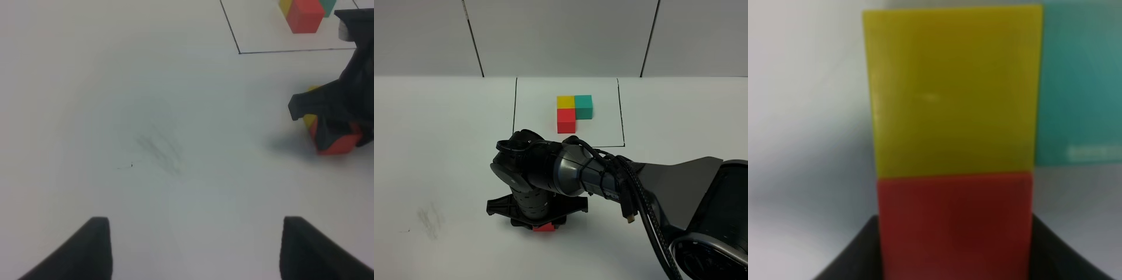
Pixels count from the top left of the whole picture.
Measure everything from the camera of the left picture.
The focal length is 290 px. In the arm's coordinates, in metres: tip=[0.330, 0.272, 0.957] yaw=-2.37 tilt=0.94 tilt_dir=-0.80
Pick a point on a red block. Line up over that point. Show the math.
Red block: pixel (338, 143)
Spot straight below the gripper: (187, 276)
Gap right in the picture ≈ 0.162 m
Gap up in the picture ≈ 0.126 m
Picture right, in the arm's axes = (cos(yaw), sin(yaw)) = (cos(-2.37), sin(-2.37)) = (-0.717, -0.697)
Picture up, in the arm's axes = (-sin(yaw), cos(yaw)) = (0.697, -0.717)
Move = gap right × picture right + gap up × picture up = 0.162 × (-0.717, -0.697) + 0.126 × (0.697, -0.717) = (-0.028, -0.203) m
Goal = tip + move = (0.330, 0.272) + (-0.028, -0.203) = (0.302, 0.069) m
Length of the move = √((-0.028)² + (-0.203)²) = 0.205 m
Lined up already (within 0.02 m)? 0.205 ≥ 0.02, so no
